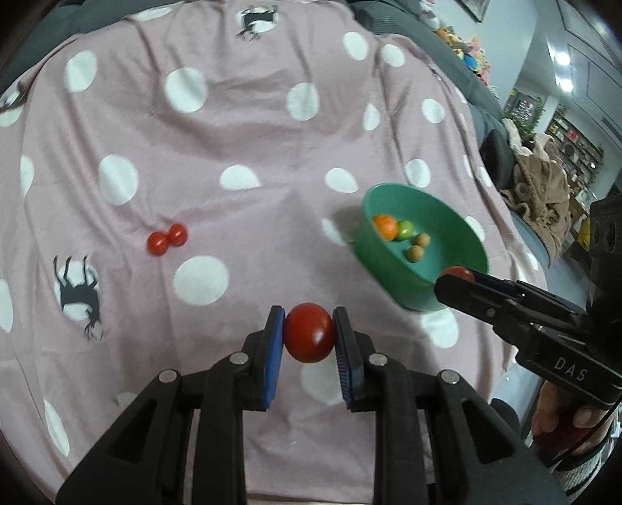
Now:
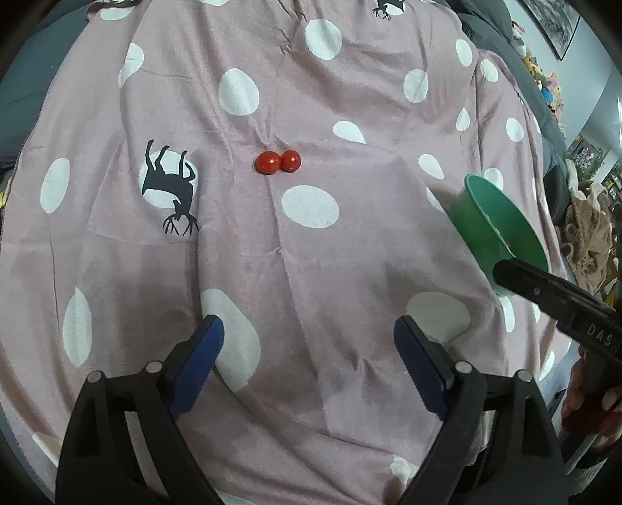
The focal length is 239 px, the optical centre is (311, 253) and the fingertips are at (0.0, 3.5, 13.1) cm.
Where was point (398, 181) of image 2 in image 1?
[291, 220]
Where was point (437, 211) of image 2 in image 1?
[336, 245]
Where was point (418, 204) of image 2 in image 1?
[314, 242]
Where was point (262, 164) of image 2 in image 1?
[151, 248]
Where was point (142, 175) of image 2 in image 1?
[57, 292]
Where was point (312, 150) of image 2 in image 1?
[197, 215]
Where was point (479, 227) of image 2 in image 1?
[382, 252]
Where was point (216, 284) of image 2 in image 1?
[124, 388]
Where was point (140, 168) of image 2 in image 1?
[54, 287]
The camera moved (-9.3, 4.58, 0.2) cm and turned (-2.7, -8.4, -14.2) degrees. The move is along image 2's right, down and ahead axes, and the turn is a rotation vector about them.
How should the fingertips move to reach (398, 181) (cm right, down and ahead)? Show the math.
In image 1: (291, 220)
Lens distortion: too large to triangulate
Depth ≈ 32.1 cm
Right of the camera ≈ 12.8 cm
Down from the camera ≈ -10.6 cm
From the fingertips = (right, down, depth) − fingertips = (12.8, -10.6, 32.1) − (0.0, 3.5, 13.1) = (12.8, -14.1, 19.0) cm
If I closed now, would that point be between the fingertips? no
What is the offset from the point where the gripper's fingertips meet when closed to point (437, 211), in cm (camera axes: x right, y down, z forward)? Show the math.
In image 1: (336, 245)
Lens distortion: too large to triangulate
Depth ≈ 28.2 cm
Right of the camera ≈ 16.8 cm
Down from the camera ≈ -5.6 cm
From the fingertips = (right, down, depth) − fingertips = (16.8, -5.6, 28.2) − (0.0, 3.5, 13.1) = (16.8, -9.1, 15.1) cm
If I closed now, would that point be between the fingertips? no
